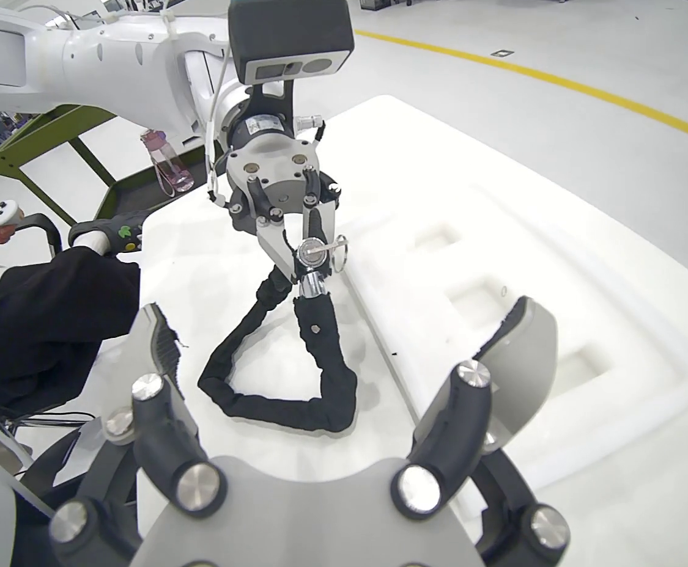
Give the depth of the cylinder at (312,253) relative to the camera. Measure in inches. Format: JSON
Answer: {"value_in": 7.1}
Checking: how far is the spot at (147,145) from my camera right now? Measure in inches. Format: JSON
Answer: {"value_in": 36.1}
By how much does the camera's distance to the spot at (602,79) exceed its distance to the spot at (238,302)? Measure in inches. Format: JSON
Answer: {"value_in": 48.5}
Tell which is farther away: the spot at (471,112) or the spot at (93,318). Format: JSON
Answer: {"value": "spot at (471,112)"}
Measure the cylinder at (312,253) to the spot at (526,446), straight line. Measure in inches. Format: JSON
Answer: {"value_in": 7.9}
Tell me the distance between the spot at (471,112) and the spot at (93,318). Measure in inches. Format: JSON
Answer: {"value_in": 78.3}
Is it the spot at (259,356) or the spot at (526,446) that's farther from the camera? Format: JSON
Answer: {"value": "spot at (259,356)"}
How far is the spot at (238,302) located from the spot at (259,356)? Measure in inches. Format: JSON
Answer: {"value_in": 3.8}
